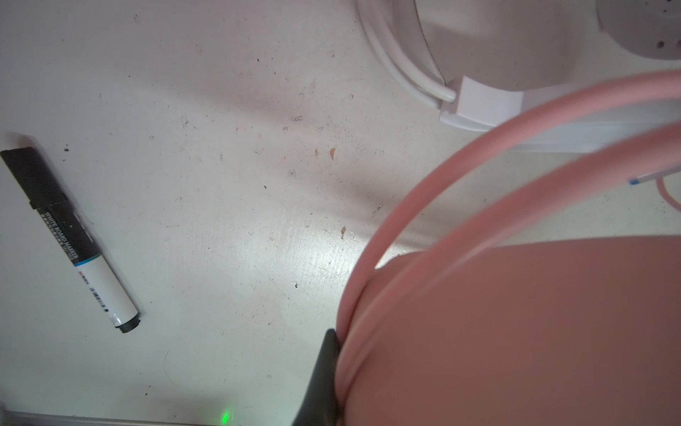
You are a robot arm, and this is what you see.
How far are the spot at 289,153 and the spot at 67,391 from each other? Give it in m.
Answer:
0.304 metres
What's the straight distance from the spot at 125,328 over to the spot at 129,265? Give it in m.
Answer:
0.049 metres
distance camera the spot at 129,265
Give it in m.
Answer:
0.198 metres
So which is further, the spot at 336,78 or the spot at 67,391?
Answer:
the spot at 67,391
